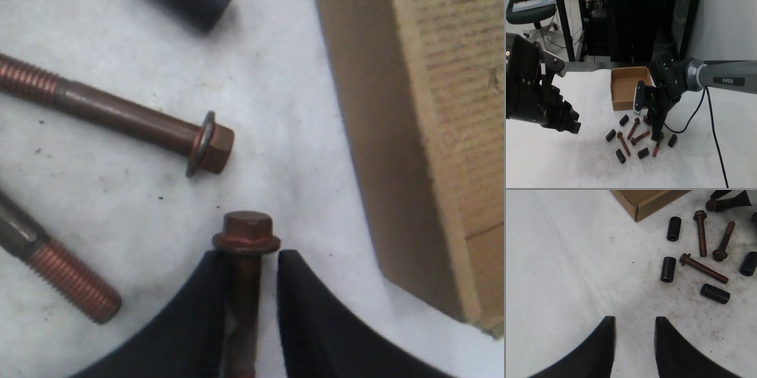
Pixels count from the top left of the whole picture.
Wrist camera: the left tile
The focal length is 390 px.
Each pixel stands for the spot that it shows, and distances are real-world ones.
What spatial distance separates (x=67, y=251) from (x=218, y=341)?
4.8cm

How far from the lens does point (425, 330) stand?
0.151 metres

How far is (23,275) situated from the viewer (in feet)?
0.353

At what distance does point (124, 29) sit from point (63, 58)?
19 millimetres

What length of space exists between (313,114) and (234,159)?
0.032m

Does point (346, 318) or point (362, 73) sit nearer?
point (346, 318)

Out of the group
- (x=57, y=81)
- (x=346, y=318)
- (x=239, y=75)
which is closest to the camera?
(x=346, y=318)

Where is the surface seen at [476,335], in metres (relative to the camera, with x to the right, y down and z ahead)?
(0.091, 0.067, 0.159)

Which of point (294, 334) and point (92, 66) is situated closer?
point (294, 334)

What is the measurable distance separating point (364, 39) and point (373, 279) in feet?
0.277

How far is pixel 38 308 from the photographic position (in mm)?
109

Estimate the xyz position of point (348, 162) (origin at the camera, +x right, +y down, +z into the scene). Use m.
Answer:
(0.034, -0.003, 0.137)

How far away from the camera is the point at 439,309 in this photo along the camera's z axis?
0.111 metres

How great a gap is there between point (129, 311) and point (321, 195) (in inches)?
2.83

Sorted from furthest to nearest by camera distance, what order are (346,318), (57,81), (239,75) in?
(239,75), (57,81), (346,318)

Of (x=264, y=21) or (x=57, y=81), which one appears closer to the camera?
(x=57, y=81)

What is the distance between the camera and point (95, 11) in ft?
0.363

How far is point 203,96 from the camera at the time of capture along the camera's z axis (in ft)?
0.396

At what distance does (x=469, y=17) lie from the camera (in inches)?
5.79

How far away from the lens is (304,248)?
13.4cm

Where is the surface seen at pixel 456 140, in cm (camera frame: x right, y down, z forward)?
(7.7, -1.2, 14.7)

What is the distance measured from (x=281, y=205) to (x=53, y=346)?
79 millimetres

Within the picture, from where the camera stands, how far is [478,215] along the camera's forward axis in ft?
0.490
